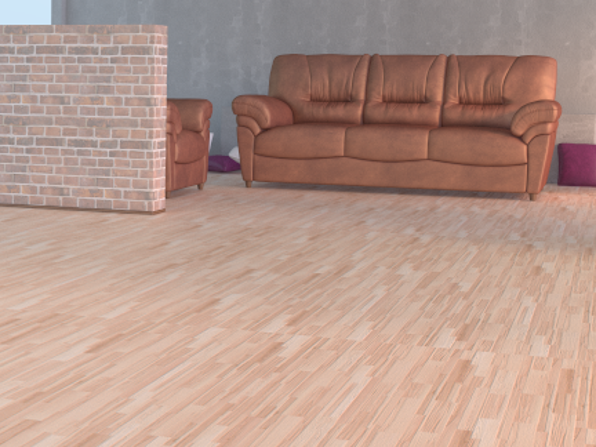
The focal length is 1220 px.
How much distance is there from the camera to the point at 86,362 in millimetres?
3248

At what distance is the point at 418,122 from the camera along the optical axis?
890 centimetres

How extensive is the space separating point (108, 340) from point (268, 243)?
7.45 ft

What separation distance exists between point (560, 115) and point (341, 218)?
8.41 feet

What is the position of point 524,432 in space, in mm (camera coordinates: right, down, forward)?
(491, 457, 2774)

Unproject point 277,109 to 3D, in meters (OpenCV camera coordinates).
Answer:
(-0.15, -0.82, 8.81)

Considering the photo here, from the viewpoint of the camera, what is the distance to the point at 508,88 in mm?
8838

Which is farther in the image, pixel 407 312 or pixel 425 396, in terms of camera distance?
pixel 407 312

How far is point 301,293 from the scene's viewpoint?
444 cm

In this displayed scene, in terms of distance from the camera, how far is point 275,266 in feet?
16.5

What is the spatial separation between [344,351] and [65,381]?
0.86 meters

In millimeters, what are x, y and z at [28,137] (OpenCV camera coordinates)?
(-1552, -498, 6936)

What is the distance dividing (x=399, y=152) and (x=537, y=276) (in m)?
3.42

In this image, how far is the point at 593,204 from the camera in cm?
806

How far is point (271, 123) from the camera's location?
338 inches

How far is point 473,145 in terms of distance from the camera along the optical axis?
8.23 m

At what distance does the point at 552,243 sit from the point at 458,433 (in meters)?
3.45

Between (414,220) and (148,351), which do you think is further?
(414,220)

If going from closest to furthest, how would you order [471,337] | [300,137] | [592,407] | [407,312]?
[592,407], [471,337], [407,312], [300,137]

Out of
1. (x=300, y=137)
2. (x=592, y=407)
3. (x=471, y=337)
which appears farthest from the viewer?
(x=300, y=137)

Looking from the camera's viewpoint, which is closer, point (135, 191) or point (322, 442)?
point (322, 442)

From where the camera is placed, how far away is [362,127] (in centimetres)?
846

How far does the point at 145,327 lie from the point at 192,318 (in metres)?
0.22
